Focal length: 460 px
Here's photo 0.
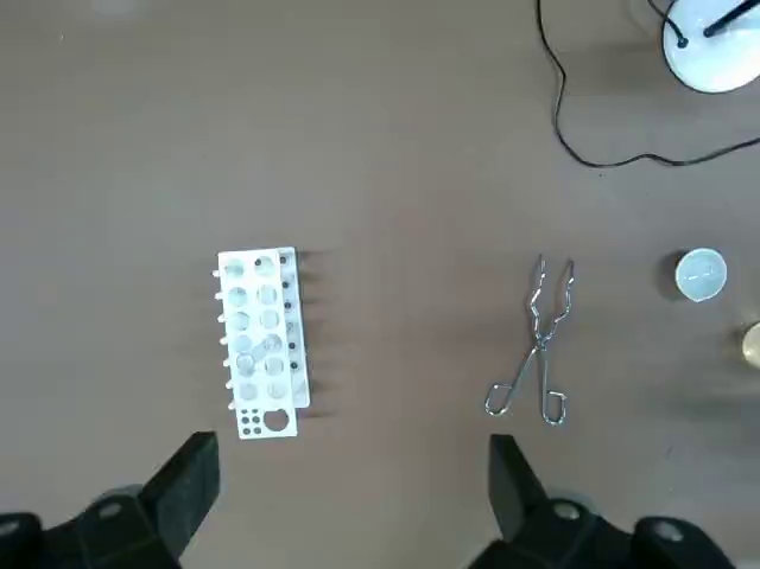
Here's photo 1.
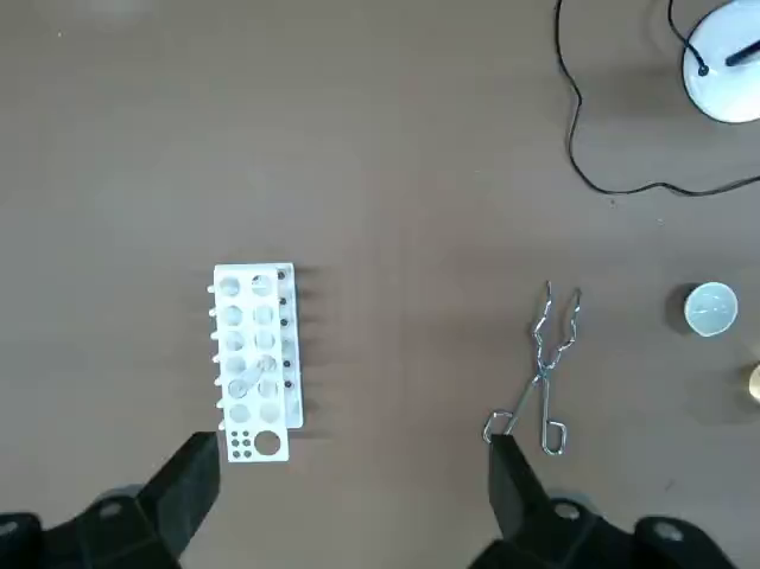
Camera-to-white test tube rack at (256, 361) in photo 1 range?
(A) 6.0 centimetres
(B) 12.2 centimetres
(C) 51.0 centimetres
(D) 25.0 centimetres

C

